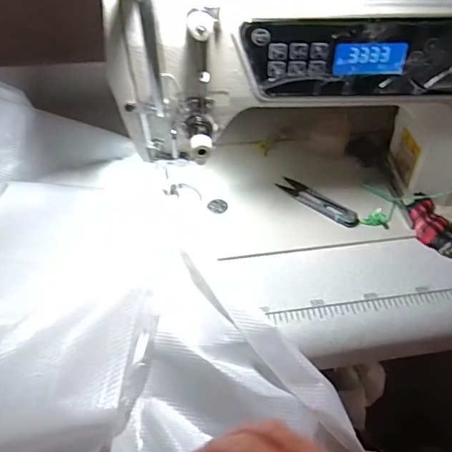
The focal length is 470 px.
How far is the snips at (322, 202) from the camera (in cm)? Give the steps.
Opposite edges: (276, 183), (356, 226)
Actual size ≈ 9.7 cm
Apparent size = √((356 - 276)² + (226 - 183)²) = 91 px
Depth = focal length · actual size / apparent size = 470 · 9.7 / 91 = 50.1 cm
